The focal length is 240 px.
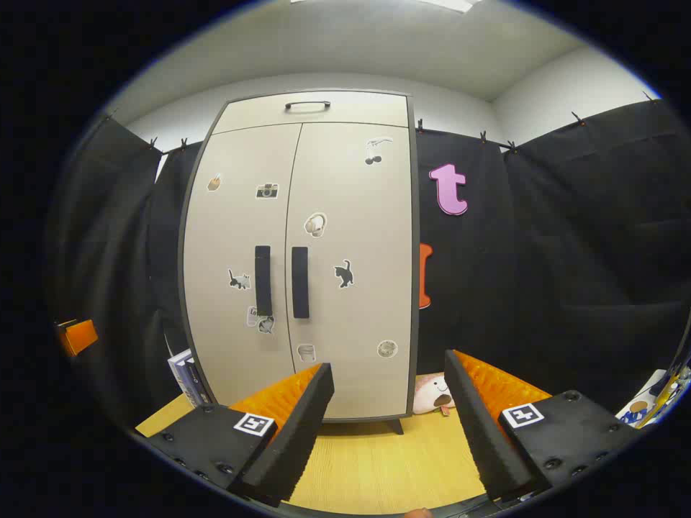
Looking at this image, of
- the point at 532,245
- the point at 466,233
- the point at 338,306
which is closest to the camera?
the point at 338,306

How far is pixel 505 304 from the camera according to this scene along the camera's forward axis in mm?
909

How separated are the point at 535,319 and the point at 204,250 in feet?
4.09

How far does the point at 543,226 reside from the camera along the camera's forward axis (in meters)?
0.72

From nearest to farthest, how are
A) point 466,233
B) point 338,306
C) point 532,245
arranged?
point 338,306
point 532,245
point 466,233

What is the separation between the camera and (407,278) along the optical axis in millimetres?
469

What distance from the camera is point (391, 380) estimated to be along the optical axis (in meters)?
0.47

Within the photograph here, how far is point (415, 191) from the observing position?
18.63 inches

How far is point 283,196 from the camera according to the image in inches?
18.59

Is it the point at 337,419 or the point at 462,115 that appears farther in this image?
the point at 462,115

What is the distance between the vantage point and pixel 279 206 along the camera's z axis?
471 millimetres

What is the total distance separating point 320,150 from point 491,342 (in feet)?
4.06

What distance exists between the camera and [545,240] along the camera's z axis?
71.1 cm

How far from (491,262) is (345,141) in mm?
994

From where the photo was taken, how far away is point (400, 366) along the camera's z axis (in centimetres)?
47.1

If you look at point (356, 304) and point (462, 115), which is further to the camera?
point (462, 115)

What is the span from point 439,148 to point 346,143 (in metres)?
0.90

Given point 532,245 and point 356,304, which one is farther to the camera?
point 532,245

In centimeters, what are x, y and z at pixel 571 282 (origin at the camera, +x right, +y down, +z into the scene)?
(87.5, 10.0, 57.3)

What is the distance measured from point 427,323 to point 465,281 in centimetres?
31.5

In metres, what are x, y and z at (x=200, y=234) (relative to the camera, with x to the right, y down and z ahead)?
(-0.357, -0.069, 0.479)

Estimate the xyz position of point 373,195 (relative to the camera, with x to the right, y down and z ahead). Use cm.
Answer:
(5.8, -15.5, 47.4)

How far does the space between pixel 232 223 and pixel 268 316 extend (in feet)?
0.81
